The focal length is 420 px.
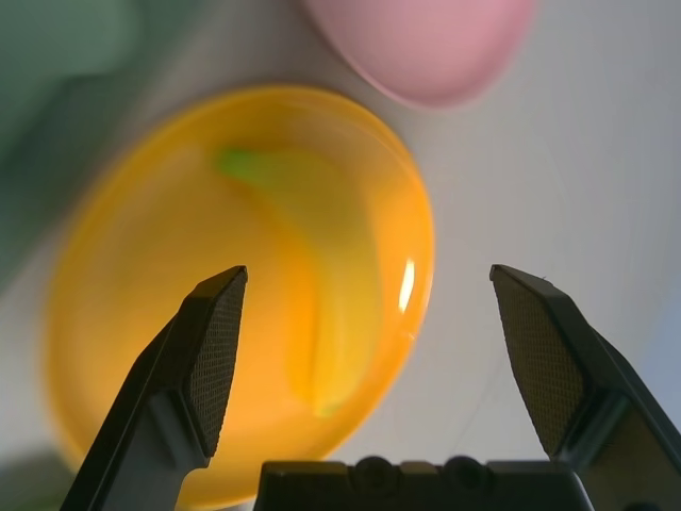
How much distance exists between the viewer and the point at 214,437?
0.093 meters

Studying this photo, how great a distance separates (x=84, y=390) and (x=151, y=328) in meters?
0.032

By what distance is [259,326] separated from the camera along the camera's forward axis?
7.74 inches

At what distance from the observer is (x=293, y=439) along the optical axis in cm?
22.0

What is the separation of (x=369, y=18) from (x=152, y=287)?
14.7cm

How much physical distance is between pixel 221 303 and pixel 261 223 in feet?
0.273

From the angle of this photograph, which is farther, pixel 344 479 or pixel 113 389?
pixel 113 389

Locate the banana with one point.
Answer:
(325,277)

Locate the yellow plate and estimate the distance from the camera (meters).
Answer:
[118,320], 0.160 meters

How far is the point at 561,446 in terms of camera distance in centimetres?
8.3

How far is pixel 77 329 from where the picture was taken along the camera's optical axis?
152 millimetres

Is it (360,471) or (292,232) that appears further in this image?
(292,232)

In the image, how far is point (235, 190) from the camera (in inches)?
6.79

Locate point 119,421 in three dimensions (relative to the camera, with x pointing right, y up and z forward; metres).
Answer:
(-0.038, -0.029, 0.073)

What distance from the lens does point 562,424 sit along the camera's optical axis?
0.083 metres

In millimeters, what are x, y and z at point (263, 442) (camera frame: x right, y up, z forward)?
(-36, -95, 211)

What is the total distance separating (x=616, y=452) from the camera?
7.4cm

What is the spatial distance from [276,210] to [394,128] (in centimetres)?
7.4

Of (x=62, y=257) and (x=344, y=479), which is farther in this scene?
(x=62, y=257)
